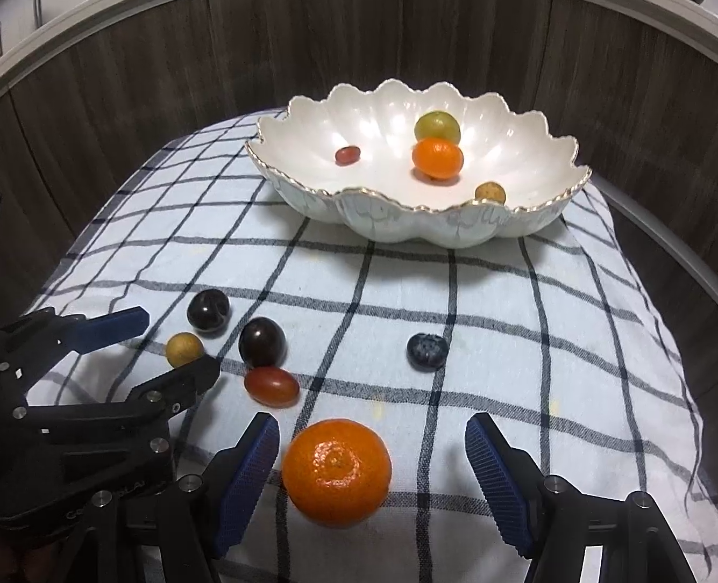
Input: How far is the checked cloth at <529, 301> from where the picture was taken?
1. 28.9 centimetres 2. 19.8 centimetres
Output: 2. 19.8 centimetres
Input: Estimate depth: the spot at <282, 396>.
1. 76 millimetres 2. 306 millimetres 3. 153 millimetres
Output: 3. 153 millimetres
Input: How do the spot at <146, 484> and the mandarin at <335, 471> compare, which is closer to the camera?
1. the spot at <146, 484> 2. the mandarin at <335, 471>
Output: 1. the spot at <146, 484>
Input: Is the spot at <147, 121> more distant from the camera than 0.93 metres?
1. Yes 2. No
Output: 2. No
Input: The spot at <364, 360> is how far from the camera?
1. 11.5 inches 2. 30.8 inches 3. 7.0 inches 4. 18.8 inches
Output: 3. 7.0 inches
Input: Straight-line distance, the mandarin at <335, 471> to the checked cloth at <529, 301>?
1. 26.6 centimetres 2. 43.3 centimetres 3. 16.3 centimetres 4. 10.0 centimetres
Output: 3. 16.3 centimetres
